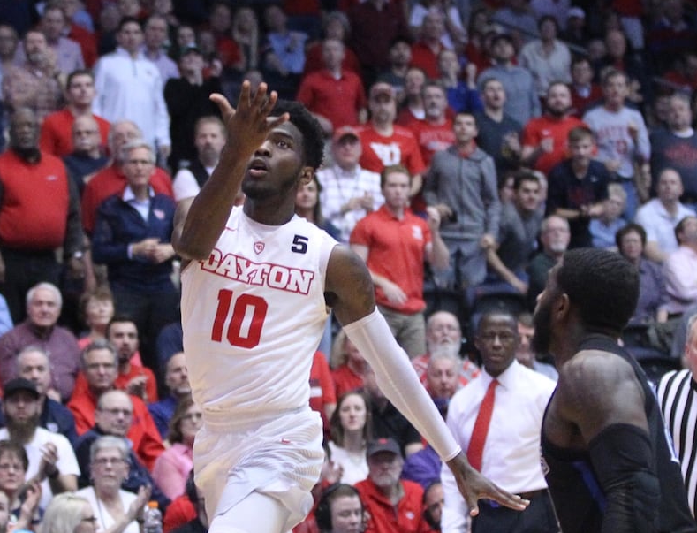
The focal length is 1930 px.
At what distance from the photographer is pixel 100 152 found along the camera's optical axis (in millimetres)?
17147

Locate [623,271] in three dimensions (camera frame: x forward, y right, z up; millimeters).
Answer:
(6163, 863, -18)

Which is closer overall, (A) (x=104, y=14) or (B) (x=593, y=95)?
(A) (x=104, y=14)

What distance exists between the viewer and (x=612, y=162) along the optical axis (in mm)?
20053

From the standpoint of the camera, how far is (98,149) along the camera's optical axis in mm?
16913

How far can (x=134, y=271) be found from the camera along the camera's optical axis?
15.9 m

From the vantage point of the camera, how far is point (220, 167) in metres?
7.05

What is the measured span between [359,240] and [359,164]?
1.30 m

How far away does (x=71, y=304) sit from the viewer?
54.1 ft

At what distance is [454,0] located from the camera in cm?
2238

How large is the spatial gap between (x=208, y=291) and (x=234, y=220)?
1.07 ft

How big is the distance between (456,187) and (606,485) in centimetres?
1239

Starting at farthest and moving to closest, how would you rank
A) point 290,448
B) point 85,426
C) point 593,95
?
point 593,95
point 85,426
point 290,448

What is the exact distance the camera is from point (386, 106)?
58.8 ft

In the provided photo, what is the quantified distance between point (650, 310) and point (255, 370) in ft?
38.1

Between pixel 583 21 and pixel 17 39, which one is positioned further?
pixel 583 21

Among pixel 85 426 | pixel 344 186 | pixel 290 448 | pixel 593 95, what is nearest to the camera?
pixel 290 448

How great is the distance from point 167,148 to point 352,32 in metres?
3.75

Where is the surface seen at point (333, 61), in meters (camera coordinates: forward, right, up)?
(19.03, -0.15, 2.00)

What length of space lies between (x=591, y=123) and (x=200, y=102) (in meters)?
4.63

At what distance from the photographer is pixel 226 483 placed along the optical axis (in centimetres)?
740

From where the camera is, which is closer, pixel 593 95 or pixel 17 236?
pixel 17 236

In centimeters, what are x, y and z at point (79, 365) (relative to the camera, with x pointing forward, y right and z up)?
(1506, -211, -77)
